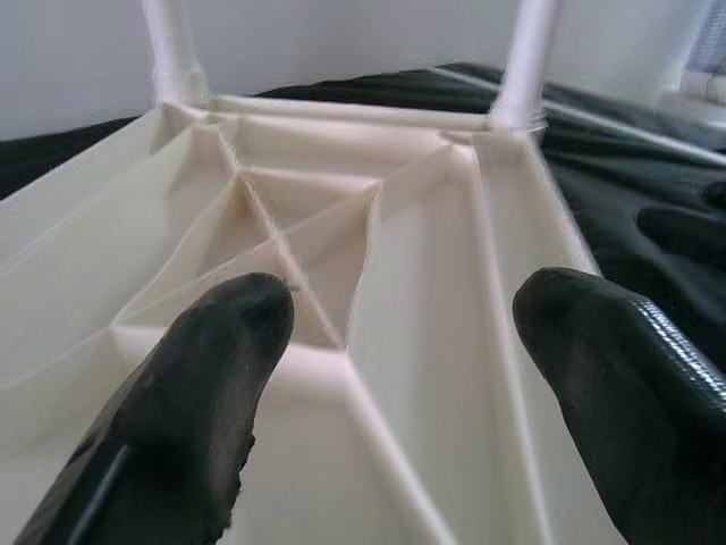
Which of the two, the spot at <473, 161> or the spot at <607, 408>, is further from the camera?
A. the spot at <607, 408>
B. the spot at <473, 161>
B
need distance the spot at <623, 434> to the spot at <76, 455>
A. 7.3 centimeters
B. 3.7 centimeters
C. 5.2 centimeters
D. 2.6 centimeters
A
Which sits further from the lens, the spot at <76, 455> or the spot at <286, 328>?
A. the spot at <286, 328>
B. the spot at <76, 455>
A
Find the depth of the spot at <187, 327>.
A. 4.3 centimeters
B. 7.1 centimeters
B
